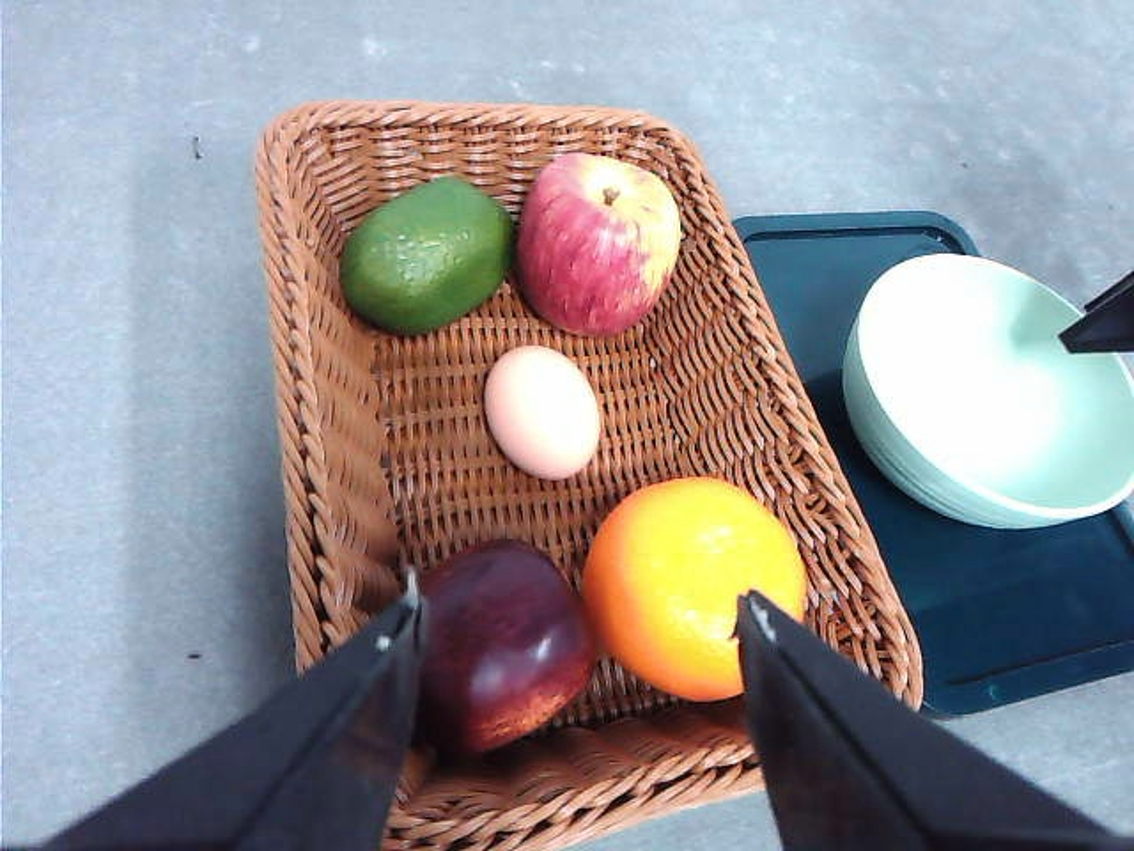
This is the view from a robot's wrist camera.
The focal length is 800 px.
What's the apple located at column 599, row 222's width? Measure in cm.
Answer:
6.8
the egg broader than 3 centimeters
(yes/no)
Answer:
Yes.
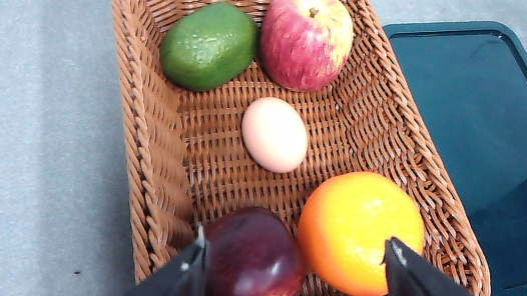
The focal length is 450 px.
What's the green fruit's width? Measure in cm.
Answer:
5.2
